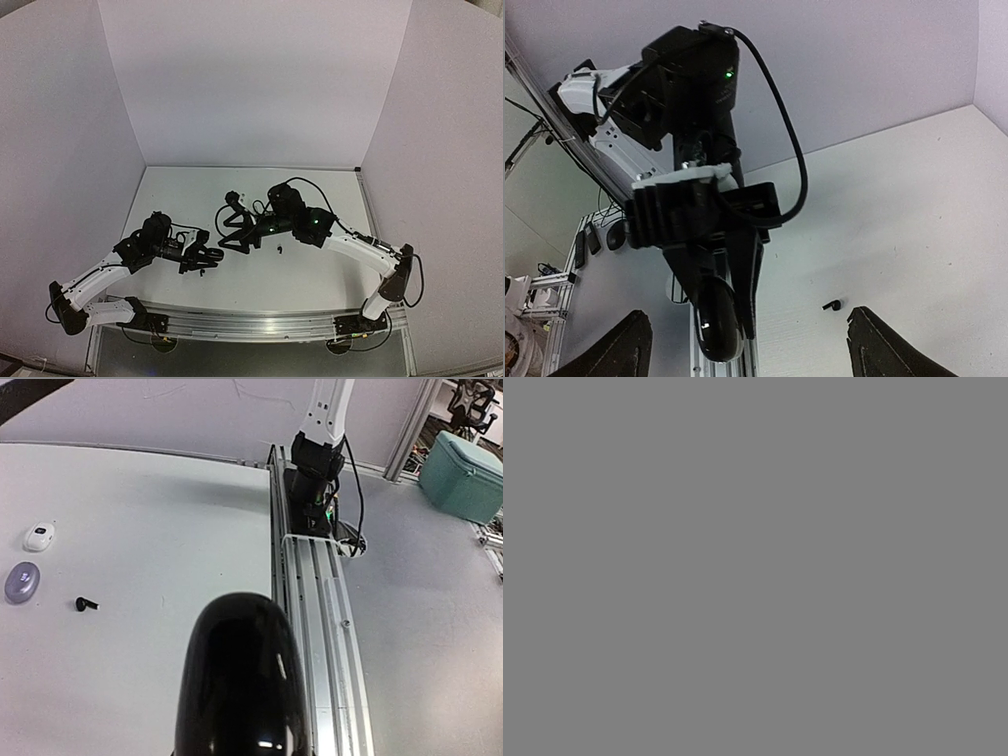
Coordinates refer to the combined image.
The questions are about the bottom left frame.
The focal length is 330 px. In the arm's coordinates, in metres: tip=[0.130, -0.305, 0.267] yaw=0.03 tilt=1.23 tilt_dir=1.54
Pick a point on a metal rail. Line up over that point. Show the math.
Metal rail: at (316, 629)
Going straight down, the gripper lands at: (243, 736)
Gap right in the image: about 0.140 m
Gap up in the image: about 0.220 m
Image right, in the arm's axes = (cos(yaw), sin(yaw)) = (cos(0.03), sin(0.03)) = (1.000, 0.030)
Image up, in the arm's axes = (-sin(yaw), cos(yaw)) = (-0.030, 1.000)
Move = gap right * image right + gap up * image up = 0.140 * (1.000, 0.030) + 0.220 * (-0.030, 1.000) = (0.133, 0.224) m
New position = tip + move = (0.130, -0.305) + (0.133, 0.224) = (0.263, -0.081) m
Distance to move = sqrt(0.133^2 + 0.224^2) = 0.261 m
Lined up before the move (within 0.02 m)? 0.261 >= 0.02, so no
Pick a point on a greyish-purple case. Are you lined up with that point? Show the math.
Greyish-purple case: at (24, 579)
Going straight down, the gripper lands at: (243, 736)
Gap right in the image: about -0.270 m
Gap up in the image: about 0.231 m
Image right, in the arm's axes = (cos(yaw), sin(yaw)) = (cos(0.03), sin(0.03)) = (1.000, 0.030)
Image up, in the arm's axes = (-sin(yaw), cos(yaw)) = (-0.030, 1.000)
Move = gap right * image right + gap up * image up = -0.270 * (1.000, 0.030) + 0.231 * (-0.030, 1.000) = (-0.277, 0.223) m
New position = tip + move = (0.130, -0.305) + (-0.277, 0.223) = (-0.147, -0.082) m
Distance to move = sqrt((-0.277)^2 + 0.223^2) = 0.356 m
Lined up (within 0.02 m)? 0.356 >= 0.02, so no
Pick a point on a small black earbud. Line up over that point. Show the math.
Small black earbud: at (85, 603)
Going straight down, the gripper lands at: (243, 736)
Gap right in the image: about -0.173 m
Gap up in the image: about 0.221 m
Image right, in the arm's axes = (cos(yaw), sin(yaw)) = (cos(0.03), sin(0.03)) = (1.000, 0.030)
Image up, in the arm's axes = (-sin(yaw), cos(yaw)) = (-0.030, 1.000)
Move = gap right * image right + gap up * image up = -0.173 * (1.000, 0.030) + 0.221 * (-0.030, 1.000) = (-0.180, 0.216) m
New position = tip + move = (0.130, -0.305) + (-0.180, 0.216) = (-0.050, -0.089) m
Distance to move = sqrt((-0.180)^2 + 0.216^2) = 0.281 m
Lined up before the move (within 0.02 m)? 0.281 >= 0.02, so no
